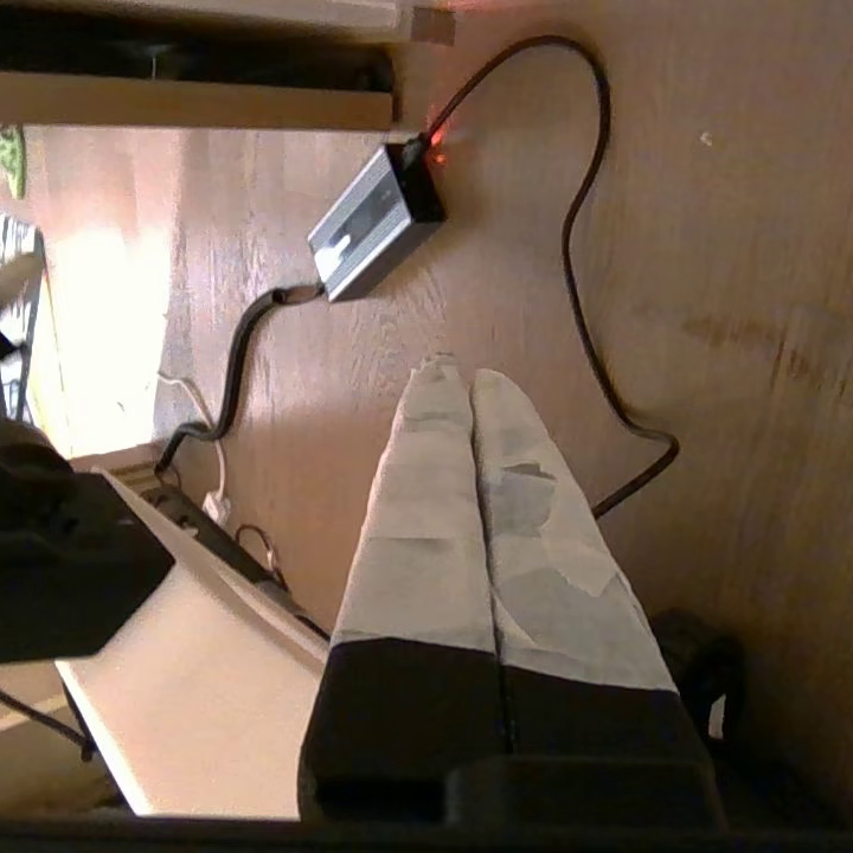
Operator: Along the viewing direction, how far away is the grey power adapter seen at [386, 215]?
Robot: 87.5 centimetres
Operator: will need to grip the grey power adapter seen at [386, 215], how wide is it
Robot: 11.4 centimetres
